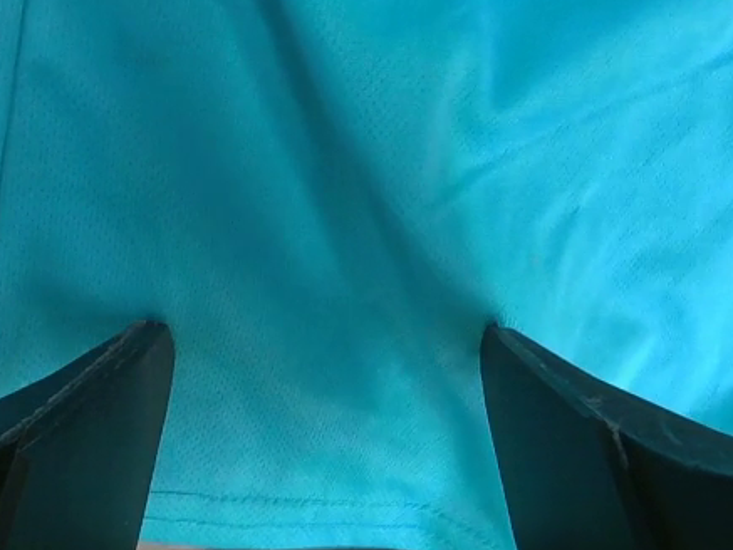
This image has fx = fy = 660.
Q1. Point (145,391) to the hem at (304,503), how far (centimetres)? Round it. Format: JSON
A1. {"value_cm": 7}

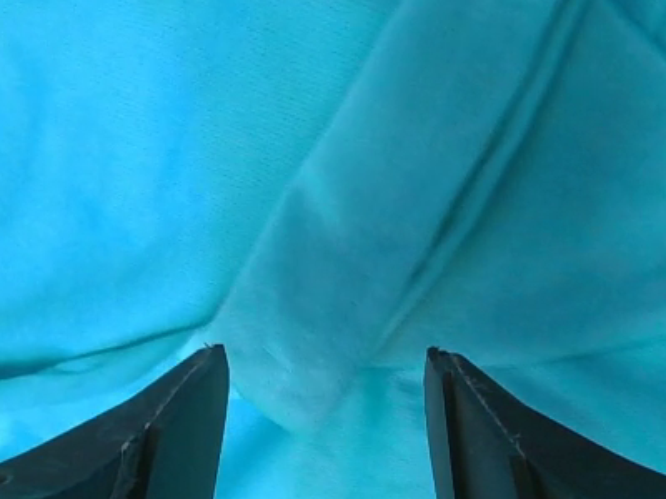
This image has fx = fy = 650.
Q2. Point (263,108) to the sleeve at (422,170), how far (centimetres)? Round it. Format: JSON
A2. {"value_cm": 5}

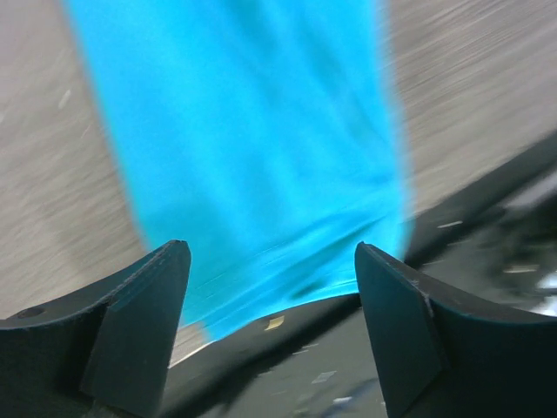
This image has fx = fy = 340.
Q3. Point (541,143) to the teal cloth at (244,131), how far (centimetres)? Round it. Format: JSON
A3. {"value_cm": 29}

